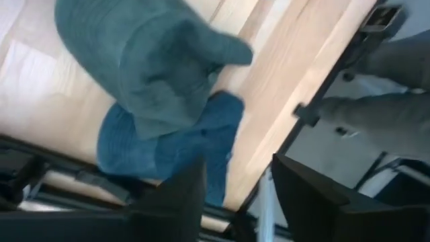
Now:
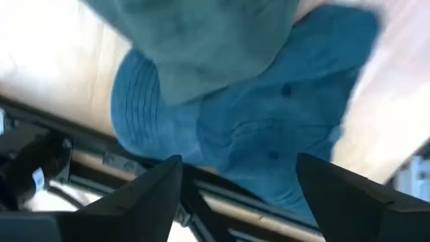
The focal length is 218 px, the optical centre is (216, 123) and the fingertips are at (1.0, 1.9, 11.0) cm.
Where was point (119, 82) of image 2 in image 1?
[106, 124]
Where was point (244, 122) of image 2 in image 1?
[182, 149]
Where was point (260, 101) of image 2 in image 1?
[190, 138]
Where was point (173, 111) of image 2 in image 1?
[140, 143]
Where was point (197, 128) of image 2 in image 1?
[155, 153]
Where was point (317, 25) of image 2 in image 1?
[217, 103]
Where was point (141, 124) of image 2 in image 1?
[118, 150]
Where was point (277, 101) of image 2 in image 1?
[199, 139]
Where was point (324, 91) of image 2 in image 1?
[222, 133]
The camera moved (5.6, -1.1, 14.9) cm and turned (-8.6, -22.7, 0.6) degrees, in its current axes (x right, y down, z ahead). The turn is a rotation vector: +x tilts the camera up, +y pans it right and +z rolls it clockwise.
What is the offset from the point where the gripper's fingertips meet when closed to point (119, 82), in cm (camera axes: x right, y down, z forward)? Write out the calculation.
Same point in image 1: (106, 124)
Lens distortion: small
With the camera's turn undone = (106, 124) rotated by (8.6, 22.7, -0.6) degrees = (200, 93)
Disparity in x = 200 - 119 = 81 px
Pixels from centre = 200 - 216 = -16 px
Depth = (focal length · move right - pixels from centre · move ahead) / disparity = (218 · 5.6 - (-16) · 14.9) / 81 = (1220.8 - (-238.4)) / 81 = 1459.2 / 81 = 18.0 cm
Right of the camera = (x - centre x) · depth / focal length = (119 - 216) · 18.0 / 218 = -8.0 cm
Down from the camera = (y - centre y) · depth / focal length = (82 - 123) · 18.0 / 218 = -3.4 cm
Offset = (right, down, depth) - fingertips = (-8.0, -3.4, 18.0) - (1.0, 1.9, 11.0) = (-9.0, -5.3, 7.0) cm
If I closed now, would that point be between the fingertips? no
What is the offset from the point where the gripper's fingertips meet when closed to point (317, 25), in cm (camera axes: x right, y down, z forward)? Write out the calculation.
Same point in image 1: (217, 103)
Lens distortion: small
With the camera's turn undone = (217, 103) rotated by (8.6, 22.7, -0.6) degrees = (309, 65)
Disparity in y = 65 - 25 = 40 px
Pixels from centre = 65 - 123 = -58 px
Depth = (focal length · move down - pixels from centre · move ahead) / disparity = (218 · (-1.1) - (-58) · 14.9) / 40 = (-239.8 - (-864.2)) / 40 = 624.4 / 40 = 15.6 cm
Right of the camera = (x - centre x) · depth / focal length = (317 - 216) · 15.6 / 218 = 7.2 cm
Down from the camera = (y - centre y) · depth / focal length = (25 - 123) · 15.6 / 218 = -7.0 cm
Offset = (right, down, depth) - fingertips = (7.2, -7.0, 15.6) - (1.0, 1.9, 11.0) = (6.2, -8.9, 4.6) cm
If I closed now, would that point be between the fingertips? no
